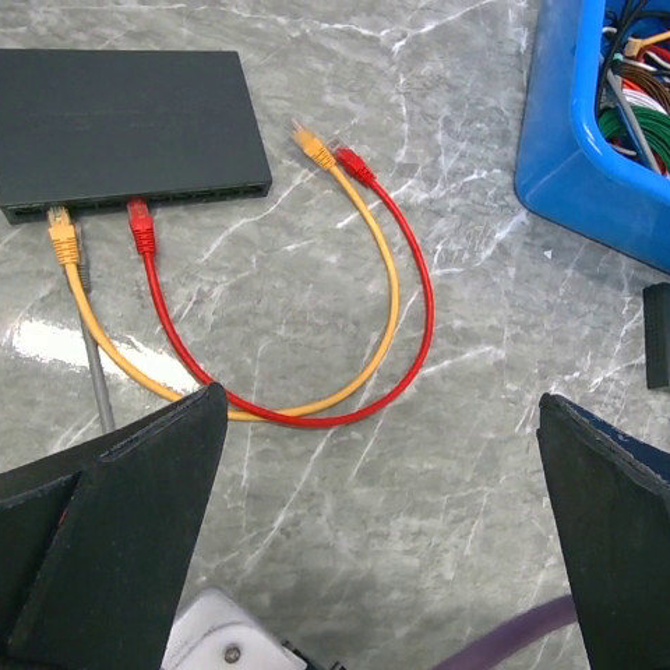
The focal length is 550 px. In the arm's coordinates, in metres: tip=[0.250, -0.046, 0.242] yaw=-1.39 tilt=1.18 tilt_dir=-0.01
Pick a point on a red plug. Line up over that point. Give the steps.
Red plug: at (140, 215)
Going straight down, the gripper lands at: (244, 446)
Error right in the image ≈ -0.079 m
Error up in the image ≈ 0.139 m
Image right, in the arm's axes = (cos(yaw), sin(yaw)) = (cos(-1.39), sin(-1.39)) = (0.180, -0.984)
Image up, in the arm's axes = (-sin(yaw), cos(yaw)) = (0.984, 0.180)
Move = error right × image right + error up × image up = -0.079 × (0.180, -0.984) + 0.139 × (0.984, 0.180) = (0.123, 0.103) m
New position = tip + move = (0.250, -0.046) + (0.123, 0.103) = (0.373, 0.057) m
Distance to move = √(0.123² + 0.103²) = 0.160 m
Lined up to begin with (within 0.02 m)? 0.160 ≥ 0.02, so no
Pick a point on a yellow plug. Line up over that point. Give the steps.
Yellow plug: at (313, 147)
Going straight down, the gripper lands at: (244, 446)
Error right in the image ≈ 0.029 m
Error up in the image ≈ 0.220 m
Image right, in the arm's axes = (cos(yaw), sin(yaw)) = (cos(-1.39), sin(-1.39)) = (0.180, -0.984)
Image up, in the arm's axes = (-sin(yaw), cos(yaw)) = (0.984, 0.180)
Move = error right × image right + error up × image up = 0.029 × (0.180, -0.984) + 0.220 × (0.984, 0.180) = (0.222, 0.011) m
New position = tip + move = (0.250, -0.046) + (0.222, 0.011) = (0.472, -0.035) m
Distance to move = √(0.222² + 0.011²) = 0.222 m
Lined up to begin with (within 0.02 m)? 0.222 ≥ 0.02, so no
